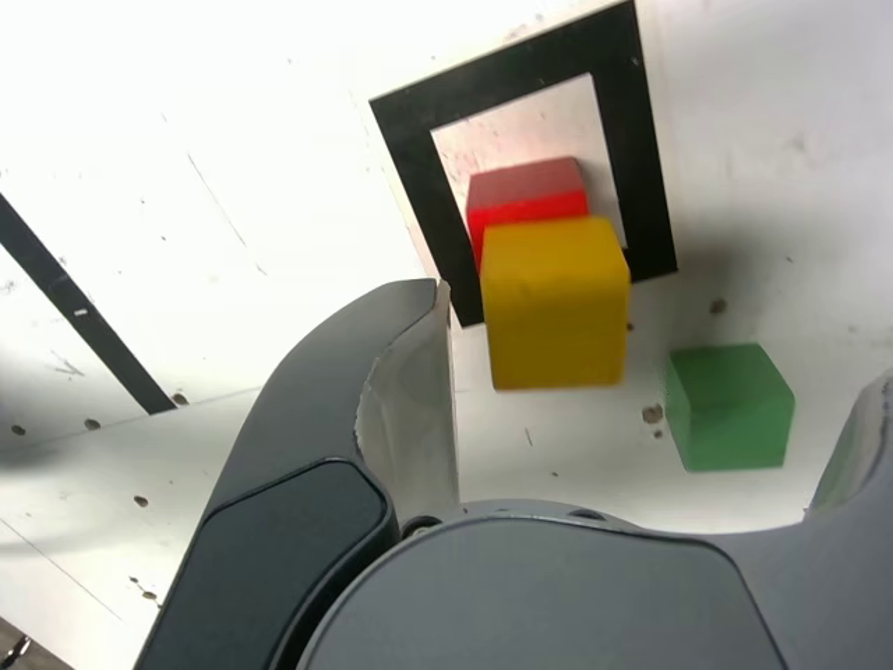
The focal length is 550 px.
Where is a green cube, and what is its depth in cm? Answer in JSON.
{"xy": [730, 401], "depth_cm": 22.0}
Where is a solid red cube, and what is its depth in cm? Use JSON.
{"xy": [535, 191], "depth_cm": 18.4}
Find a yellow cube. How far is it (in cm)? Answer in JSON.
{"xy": [553, 275], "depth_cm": 15.3}
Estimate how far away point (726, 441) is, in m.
0.228
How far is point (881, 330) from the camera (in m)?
0.239
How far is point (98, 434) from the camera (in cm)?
32.1
